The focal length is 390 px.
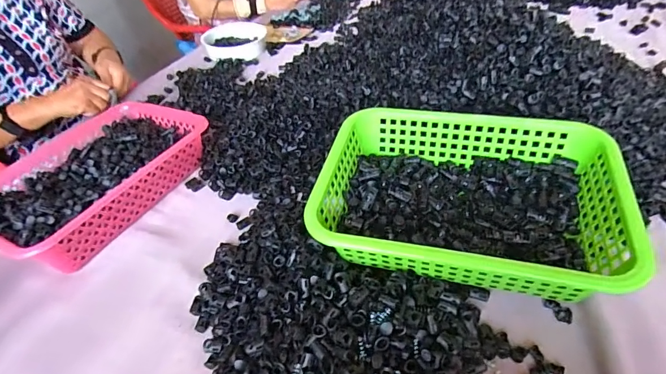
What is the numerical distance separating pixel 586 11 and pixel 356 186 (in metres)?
1.016

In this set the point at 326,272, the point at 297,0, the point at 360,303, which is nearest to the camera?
the point at 360,303

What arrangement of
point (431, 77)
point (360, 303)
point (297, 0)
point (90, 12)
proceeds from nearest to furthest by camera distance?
point (360, 303) → point (431, 77) → point (297, 0) → point (90, 12)

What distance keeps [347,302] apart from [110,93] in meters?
0.747

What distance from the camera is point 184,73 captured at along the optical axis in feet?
3.075

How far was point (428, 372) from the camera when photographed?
32.6 centimetres

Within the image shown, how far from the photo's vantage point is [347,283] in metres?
0.381

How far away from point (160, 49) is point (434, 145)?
191.0 centimetres

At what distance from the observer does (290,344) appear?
1.176ft

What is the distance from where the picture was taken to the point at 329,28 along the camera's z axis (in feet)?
3.810

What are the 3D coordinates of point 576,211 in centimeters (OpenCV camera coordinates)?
(26.6, 2.6, 42.3)

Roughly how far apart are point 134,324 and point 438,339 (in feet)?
1.046

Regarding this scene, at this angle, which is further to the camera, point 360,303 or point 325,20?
point 325,20

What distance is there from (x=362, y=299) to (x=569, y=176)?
0.917ft

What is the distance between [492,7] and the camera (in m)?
0.643

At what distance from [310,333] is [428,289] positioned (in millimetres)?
124

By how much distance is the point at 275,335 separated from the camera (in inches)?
14.66

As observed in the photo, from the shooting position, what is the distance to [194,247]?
0.490 metres

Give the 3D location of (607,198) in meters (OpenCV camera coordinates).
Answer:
(0.272, 0.011, 0.383)

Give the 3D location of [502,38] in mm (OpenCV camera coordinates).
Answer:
(250, -219, 571)

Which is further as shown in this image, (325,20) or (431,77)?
(325,20)

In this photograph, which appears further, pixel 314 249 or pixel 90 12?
pixel 90 12

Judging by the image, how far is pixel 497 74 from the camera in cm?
53.3
